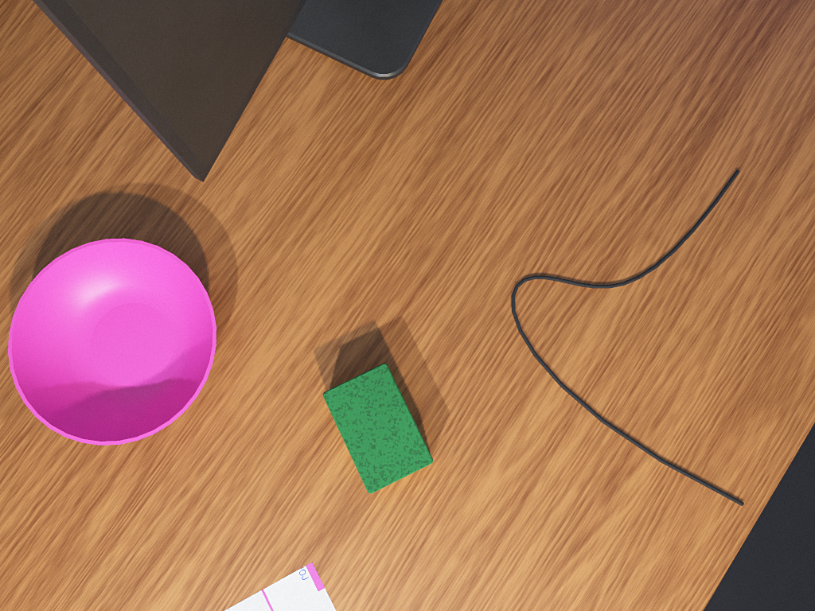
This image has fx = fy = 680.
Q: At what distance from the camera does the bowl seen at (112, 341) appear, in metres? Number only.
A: 0.610
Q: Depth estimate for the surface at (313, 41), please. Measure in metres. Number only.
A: 0.647
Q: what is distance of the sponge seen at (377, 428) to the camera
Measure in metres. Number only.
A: 0.566
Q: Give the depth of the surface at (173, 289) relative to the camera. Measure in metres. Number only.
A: 0.606
